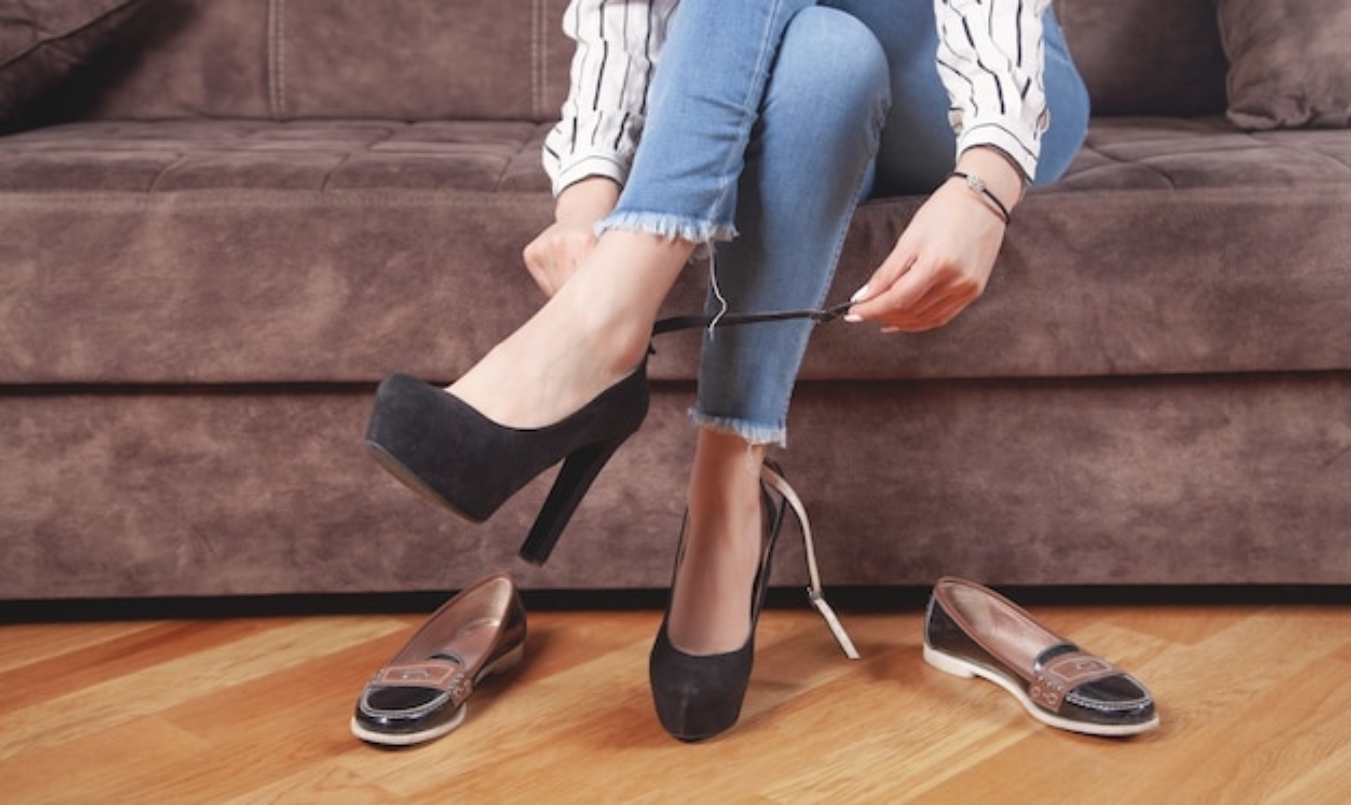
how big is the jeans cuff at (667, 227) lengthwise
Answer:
0.11 m.
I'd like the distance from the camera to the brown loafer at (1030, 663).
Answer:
1.86 m.
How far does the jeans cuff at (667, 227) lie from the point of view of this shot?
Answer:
1.68 m.
